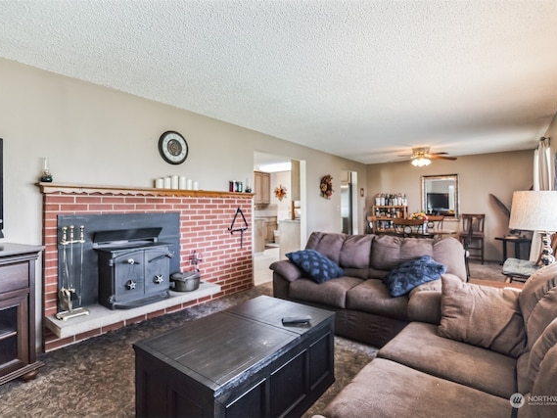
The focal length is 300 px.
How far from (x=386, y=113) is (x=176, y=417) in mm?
3615

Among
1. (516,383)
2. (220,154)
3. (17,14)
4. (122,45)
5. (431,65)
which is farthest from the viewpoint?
(220,154)

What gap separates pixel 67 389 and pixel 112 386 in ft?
0.94

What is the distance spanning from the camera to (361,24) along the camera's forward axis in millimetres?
1863

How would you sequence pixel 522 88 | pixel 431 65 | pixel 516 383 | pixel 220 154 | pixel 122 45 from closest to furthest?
pixel 516 383, pixel 122 45, pixel 431 65, pixel 522 88, pixel 220 154

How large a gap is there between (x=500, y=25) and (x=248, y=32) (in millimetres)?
1584

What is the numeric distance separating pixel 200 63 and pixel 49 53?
1.09 meters

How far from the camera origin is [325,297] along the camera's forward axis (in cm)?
284

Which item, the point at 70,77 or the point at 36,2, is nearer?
the point at 36,2

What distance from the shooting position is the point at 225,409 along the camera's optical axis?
125 cm

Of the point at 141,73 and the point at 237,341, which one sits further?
the point at 141,73

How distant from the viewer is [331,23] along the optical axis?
1.84 metres

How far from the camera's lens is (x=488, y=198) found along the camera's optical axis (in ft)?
21.6

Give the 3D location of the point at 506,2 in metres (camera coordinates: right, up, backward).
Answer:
(1.25, 1.14, -1.67)

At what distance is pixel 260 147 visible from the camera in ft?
15.1

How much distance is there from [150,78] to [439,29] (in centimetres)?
227

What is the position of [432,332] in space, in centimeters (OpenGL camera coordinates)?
(96, -77, -189)

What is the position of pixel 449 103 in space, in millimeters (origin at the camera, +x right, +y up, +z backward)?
(1877, 1162, -3329)

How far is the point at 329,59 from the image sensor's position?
90.7 inches

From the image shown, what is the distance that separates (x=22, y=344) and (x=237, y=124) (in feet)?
10.7

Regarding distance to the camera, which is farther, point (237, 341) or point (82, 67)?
point (82, 67)

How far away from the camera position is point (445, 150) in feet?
20.3

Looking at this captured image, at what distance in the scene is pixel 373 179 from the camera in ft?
26.5
